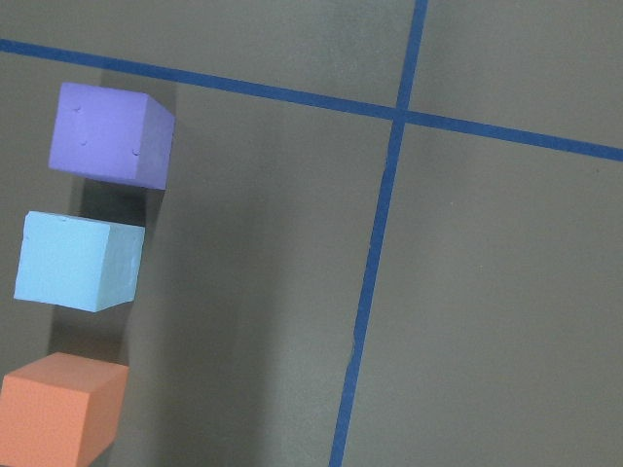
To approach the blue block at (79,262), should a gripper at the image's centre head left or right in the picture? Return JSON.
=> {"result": "left"}
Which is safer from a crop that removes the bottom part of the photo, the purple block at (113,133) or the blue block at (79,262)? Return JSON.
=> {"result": "the purple block"}
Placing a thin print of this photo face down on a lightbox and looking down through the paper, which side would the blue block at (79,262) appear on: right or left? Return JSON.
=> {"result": "right"}
